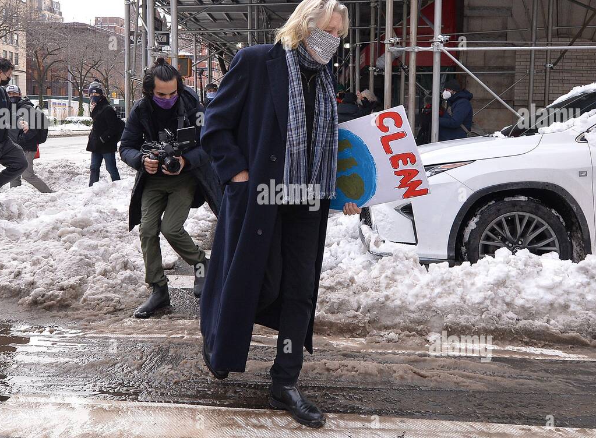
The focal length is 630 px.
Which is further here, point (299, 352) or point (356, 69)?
point (356, 69)

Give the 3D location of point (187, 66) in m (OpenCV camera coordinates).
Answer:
(-2.29, -3.18, 13.17)

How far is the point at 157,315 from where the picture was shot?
4.91m

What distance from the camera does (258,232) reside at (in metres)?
3.07

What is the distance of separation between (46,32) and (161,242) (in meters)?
48.1

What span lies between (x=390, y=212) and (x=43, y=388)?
3.12 m

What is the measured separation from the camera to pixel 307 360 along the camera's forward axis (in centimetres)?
399

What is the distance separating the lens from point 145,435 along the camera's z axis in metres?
2.96

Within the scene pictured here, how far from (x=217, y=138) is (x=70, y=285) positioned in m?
2.82

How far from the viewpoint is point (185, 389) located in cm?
353

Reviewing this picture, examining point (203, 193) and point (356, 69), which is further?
point (356, 69)

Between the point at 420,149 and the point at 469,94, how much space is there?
149 inches

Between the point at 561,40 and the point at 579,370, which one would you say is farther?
the point at 561,40

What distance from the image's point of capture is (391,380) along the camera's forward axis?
372 centimetres

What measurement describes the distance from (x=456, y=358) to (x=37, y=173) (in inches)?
450

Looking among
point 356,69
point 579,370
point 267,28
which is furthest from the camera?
point 267,28

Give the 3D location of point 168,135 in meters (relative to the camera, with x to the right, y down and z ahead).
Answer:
(-0.98, -0.63, 4.80)

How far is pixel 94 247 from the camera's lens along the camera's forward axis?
6114 millimetres

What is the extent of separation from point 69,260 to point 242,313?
3.11 m

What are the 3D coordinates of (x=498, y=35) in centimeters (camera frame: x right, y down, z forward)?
(429, -392, 1367)

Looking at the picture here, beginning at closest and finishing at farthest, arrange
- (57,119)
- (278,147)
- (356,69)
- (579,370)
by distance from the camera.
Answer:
(278,147) < (579,370) < (356,69) < (57,119)

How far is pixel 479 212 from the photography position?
5.32m

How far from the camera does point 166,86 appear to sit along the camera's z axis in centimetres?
477
